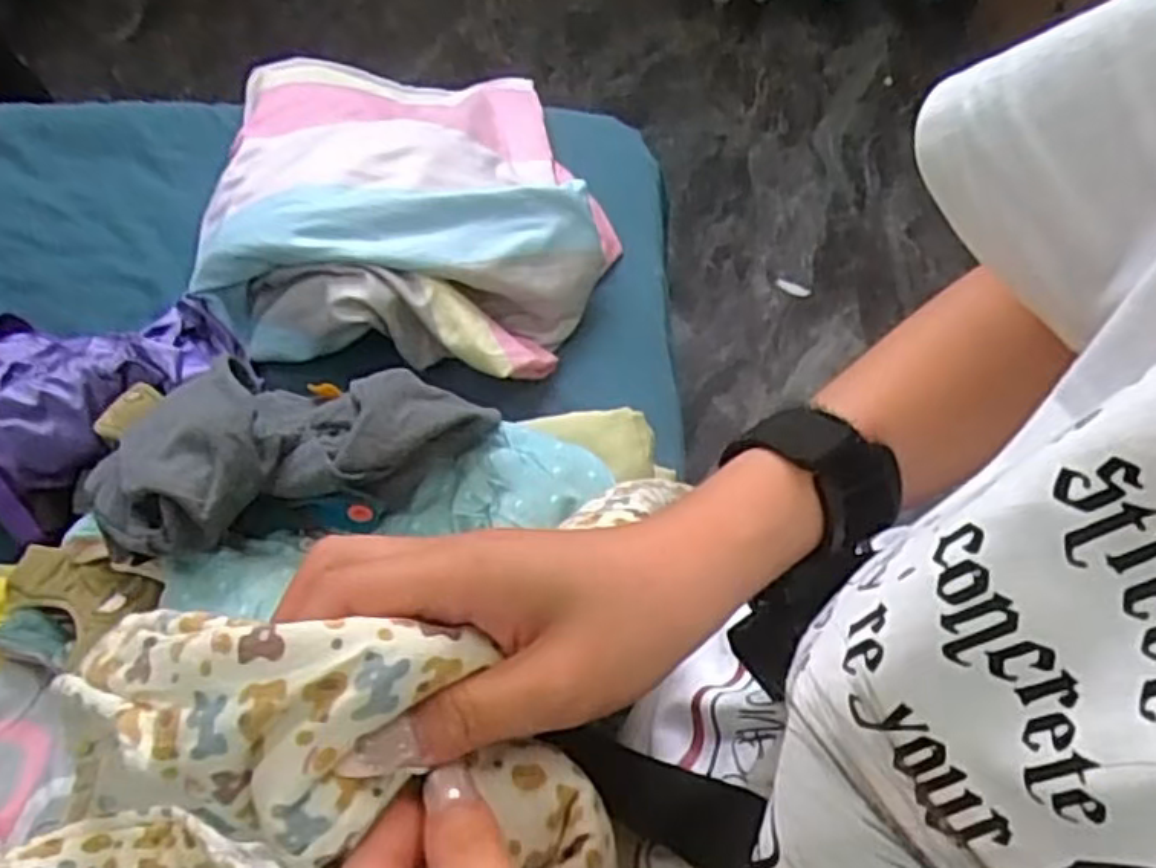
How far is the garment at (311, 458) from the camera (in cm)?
68.3
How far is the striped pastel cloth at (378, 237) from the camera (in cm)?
94.6
